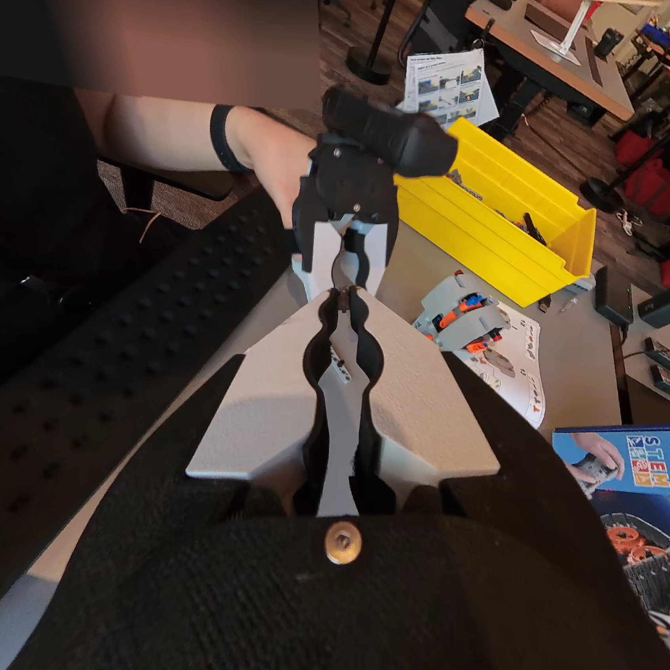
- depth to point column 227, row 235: 14 in.
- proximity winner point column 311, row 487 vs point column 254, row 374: Point column 254, row 374.
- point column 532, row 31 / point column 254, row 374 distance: 78 in.
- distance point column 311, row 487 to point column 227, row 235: 11 in.
